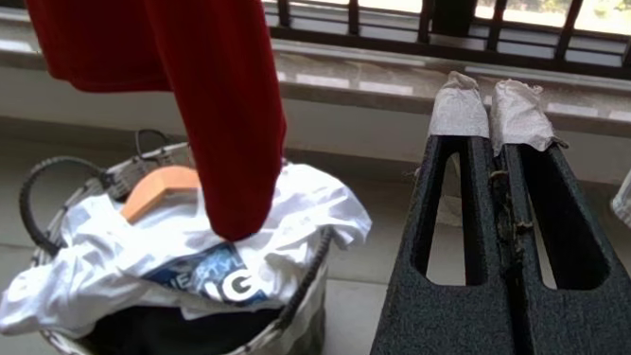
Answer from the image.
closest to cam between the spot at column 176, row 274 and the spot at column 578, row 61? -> The spot at column 176, row 274 sits closer.
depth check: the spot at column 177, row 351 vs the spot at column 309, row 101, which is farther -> The spot at column 309, row 101 sits farther back.
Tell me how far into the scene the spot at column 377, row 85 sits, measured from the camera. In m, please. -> The spot at column 377, row 85 sits about 1.093 meters away.
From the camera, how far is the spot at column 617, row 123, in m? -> Approximately 0.992 meters.
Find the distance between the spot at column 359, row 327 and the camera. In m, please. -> It's 1.097 meters away.
